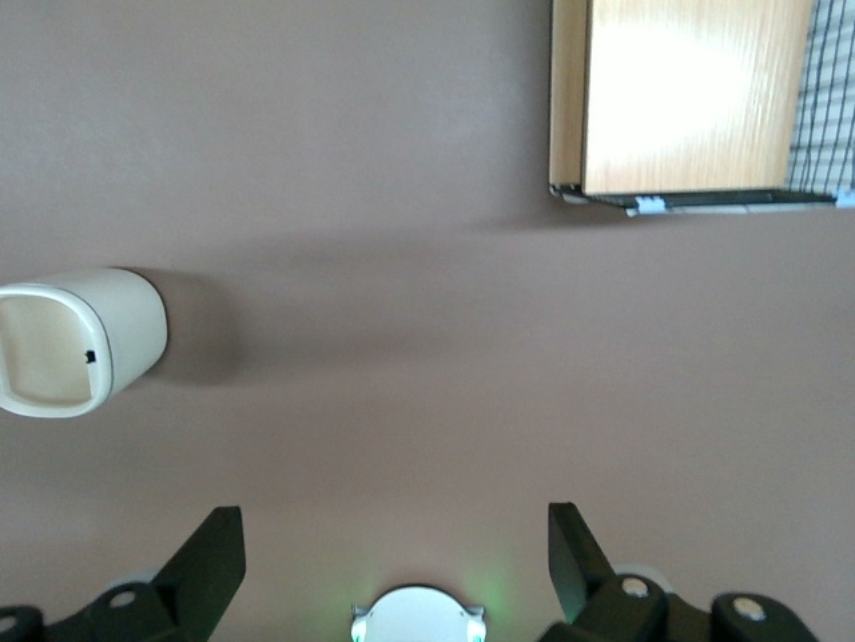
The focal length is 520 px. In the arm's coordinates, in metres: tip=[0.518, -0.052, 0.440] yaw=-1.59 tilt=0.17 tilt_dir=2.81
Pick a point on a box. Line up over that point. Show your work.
Box: at (695, 99)
Going straight down, the gripper lands at: (445, 256)
Gap right in the picture ≈ 0.197 m
Gap up in the picture ≈ 0.143 m
Picture right, in the arm's axes = (cos(yaw), sin(yaw)) = (cos(-1.59), sin(-1.59)) = (-0.019, -1.000)
Picture up, in the arm's axes = (-sin(yaw), cos(yaw)) = (1.000, -0.019)
Move = gap right * picture right + gap up * picture up = 0.197 * (-0.019, -1.000) + 0.143 * (1.000, -0.019) = (0.139, -0.200) m
New position = tip + move = (0.518, -0.052) + (0.139, -0.200) = (0.657, -0.252) m
Distance to move = sqrt(0.139^2 + (-0.200)^2) = 0.244 m
Lined up already (within 0.02 m)? 0.244 >= 0.02, so no
